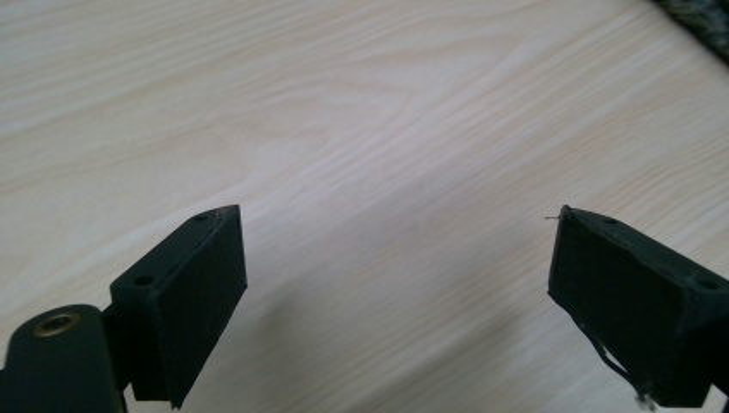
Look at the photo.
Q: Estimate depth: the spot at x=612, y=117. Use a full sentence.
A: Seen from the camera, the spot at x=612, y=117 lies at a depth of 14.2cm.
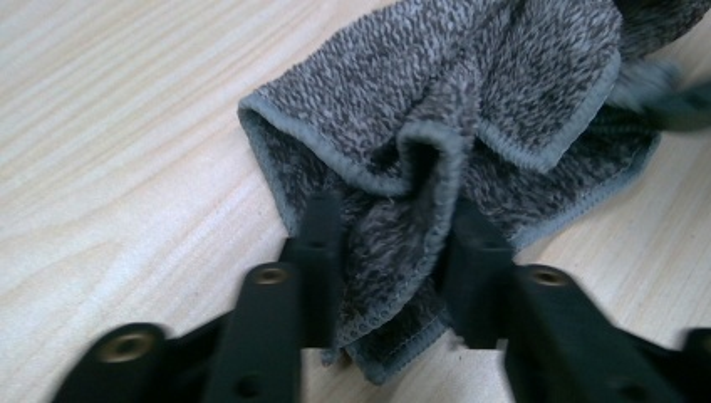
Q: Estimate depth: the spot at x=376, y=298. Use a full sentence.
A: Seen from the camera, the spot at x=376, y=298 lies at a depth of 8.2cm.
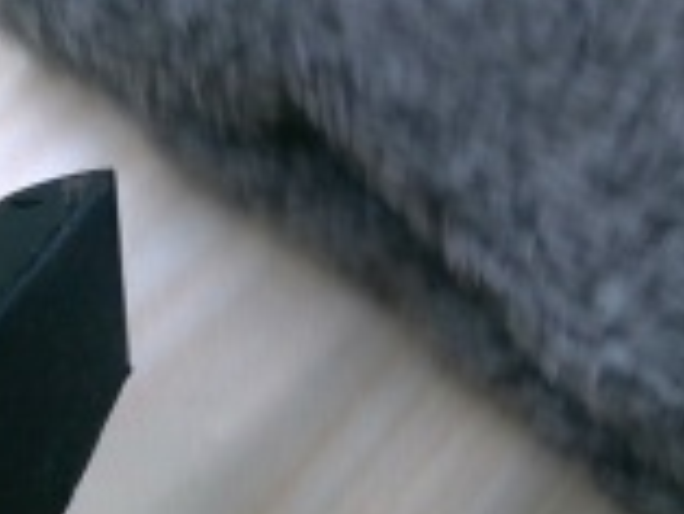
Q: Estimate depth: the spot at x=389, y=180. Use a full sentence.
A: Seen from the camera, the spot at x=389, y=180 lies at a depth of 10.6cm.
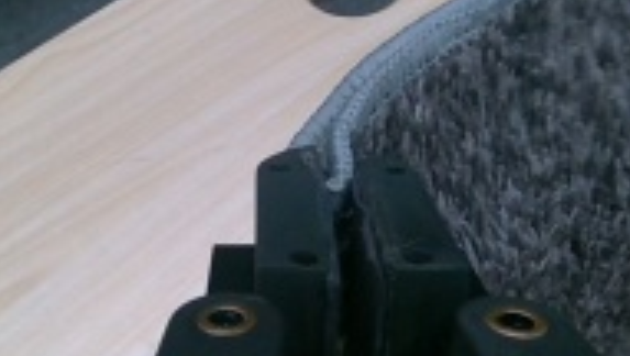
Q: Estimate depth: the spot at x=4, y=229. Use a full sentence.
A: Seen from the camera, the spot at x=4, y=229 lies at a depth of 28.1cm.
